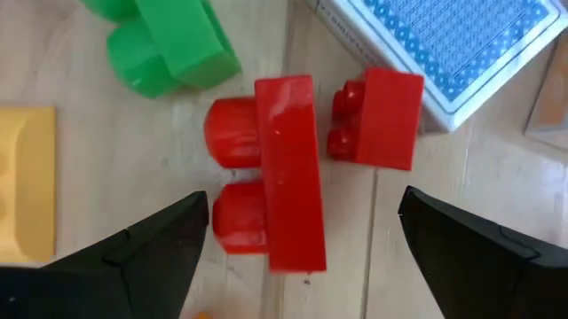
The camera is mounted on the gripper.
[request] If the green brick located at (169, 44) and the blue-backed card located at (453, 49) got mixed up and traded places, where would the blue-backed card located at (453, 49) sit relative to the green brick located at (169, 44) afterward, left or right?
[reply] left
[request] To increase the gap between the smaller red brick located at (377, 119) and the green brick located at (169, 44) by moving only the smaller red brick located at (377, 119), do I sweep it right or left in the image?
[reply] right
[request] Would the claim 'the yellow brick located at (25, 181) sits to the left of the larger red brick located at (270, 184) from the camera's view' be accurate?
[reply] yes
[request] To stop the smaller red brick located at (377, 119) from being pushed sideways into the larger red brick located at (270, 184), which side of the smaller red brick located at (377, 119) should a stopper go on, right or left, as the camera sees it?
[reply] left
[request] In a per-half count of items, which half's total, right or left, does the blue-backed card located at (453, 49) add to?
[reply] right
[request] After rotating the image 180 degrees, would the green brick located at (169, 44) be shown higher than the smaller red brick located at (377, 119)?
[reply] no
